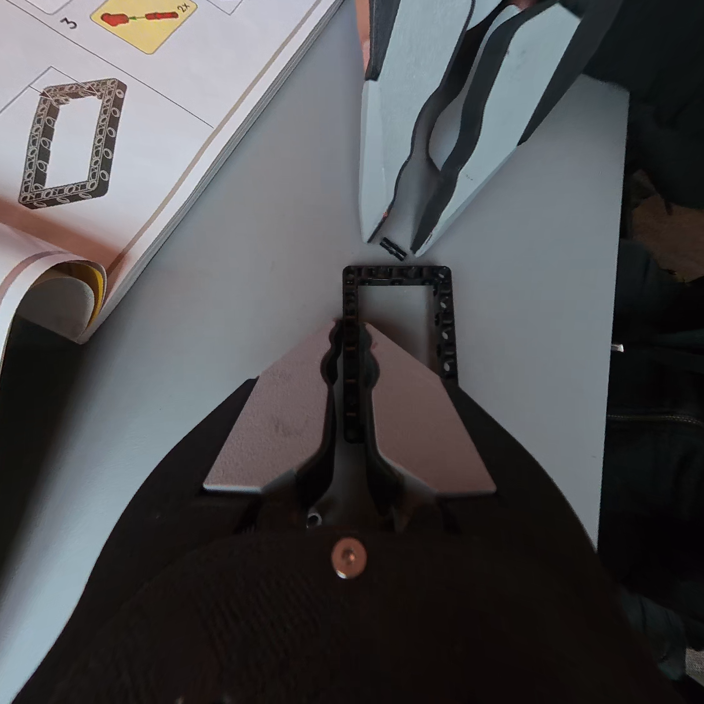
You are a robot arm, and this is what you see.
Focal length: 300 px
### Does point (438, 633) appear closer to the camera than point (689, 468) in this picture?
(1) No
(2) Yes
(2)

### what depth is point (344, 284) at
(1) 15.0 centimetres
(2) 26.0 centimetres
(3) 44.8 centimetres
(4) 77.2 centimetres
(1)

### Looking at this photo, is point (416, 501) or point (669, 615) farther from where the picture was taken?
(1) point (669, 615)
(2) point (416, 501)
(1)

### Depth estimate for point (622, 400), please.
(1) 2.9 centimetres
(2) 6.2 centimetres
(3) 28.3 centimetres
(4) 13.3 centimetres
(3)

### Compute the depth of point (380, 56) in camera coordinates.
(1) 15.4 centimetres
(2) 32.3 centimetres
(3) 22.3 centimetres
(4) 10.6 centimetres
(4)

